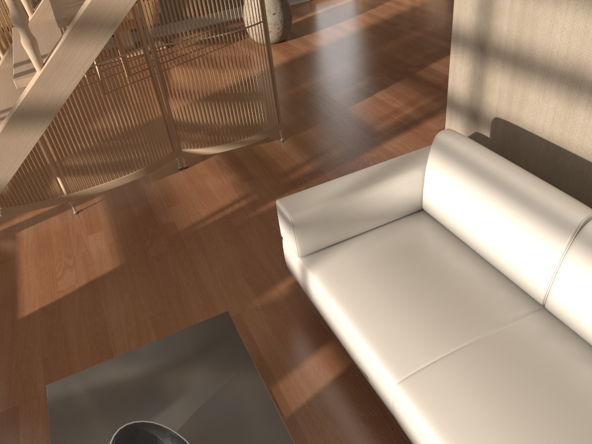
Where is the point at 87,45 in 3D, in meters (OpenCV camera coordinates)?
(-0.74, -0.63, 1.82)

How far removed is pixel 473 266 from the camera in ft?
6.38

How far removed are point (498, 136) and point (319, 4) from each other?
487cm

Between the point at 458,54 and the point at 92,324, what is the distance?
2194 millimetres

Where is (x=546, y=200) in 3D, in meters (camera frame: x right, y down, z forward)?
(0.83, -0.07, 1.69)

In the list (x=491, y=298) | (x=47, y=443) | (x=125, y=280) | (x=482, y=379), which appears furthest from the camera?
(x=125, y=280)

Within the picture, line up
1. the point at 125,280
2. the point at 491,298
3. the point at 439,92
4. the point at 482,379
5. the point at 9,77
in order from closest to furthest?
the point at 482,379
the point at 491,298
the point at 9,77
the point at 125,280
the point at 439,92

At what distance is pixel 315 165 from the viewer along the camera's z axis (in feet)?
11.3

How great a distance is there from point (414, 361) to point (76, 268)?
2.01m

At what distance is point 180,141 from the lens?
11.4 feet

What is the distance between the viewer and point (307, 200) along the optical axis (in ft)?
6.89

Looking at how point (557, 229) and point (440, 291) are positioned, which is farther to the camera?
point (440, 291)

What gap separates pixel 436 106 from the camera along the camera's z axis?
392 cm

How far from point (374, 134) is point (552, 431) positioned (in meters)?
2.58

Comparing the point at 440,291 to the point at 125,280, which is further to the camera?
the point at 125,280

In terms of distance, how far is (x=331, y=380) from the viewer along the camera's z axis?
2.08 meters

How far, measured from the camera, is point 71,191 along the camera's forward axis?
320cm

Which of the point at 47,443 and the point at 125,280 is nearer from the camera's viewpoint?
the point at 47,443

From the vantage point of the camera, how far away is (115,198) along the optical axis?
11.1ft

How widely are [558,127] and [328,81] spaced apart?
2.74 metres

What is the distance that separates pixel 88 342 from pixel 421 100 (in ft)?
9.73

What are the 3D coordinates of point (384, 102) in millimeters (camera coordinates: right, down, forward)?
(708, -957, 4088)

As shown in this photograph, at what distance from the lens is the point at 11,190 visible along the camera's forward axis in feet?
10.1
